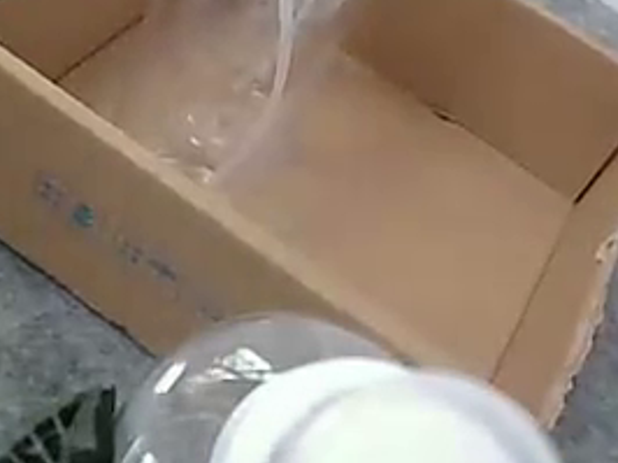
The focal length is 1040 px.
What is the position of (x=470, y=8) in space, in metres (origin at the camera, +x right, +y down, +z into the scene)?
(0.057, -0.079, 0.371)

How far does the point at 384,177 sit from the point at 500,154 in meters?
0.057

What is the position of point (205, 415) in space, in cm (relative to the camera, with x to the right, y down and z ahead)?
(-1.1, 2.0, 11.4)

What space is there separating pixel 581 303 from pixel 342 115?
0.427 feet

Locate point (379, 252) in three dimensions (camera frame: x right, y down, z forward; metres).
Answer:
(0.023, 0.007, 0.343)

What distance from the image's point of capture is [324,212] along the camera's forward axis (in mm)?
346

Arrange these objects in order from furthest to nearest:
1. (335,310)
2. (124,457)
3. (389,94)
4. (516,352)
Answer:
(389,94), (516,352), (335,310), (124,457)

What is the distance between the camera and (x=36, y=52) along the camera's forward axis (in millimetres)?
309

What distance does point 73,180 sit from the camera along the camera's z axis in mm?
264

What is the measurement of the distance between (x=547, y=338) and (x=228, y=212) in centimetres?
10.3

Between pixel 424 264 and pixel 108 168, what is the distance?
130 millimetres

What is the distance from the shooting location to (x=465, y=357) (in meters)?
0.326

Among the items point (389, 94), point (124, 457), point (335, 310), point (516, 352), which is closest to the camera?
point (124, 457)

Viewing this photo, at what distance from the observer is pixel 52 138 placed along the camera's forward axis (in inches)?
10.19

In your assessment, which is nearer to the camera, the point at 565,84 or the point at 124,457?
the point at 124,457

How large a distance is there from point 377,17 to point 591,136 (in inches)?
3.49

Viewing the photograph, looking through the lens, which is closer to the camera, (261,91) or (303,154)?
(261,91)

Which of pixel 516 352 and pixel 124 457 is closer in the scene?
pixel 124 457

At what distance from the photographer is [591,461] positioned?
0.319 m

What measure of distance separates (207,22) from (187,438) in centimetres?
16.3

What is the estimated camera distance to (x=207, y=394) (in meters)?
0.116

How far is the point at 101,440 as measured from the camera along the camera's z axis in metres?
0.119

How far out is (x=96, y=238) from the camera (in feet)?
0.896
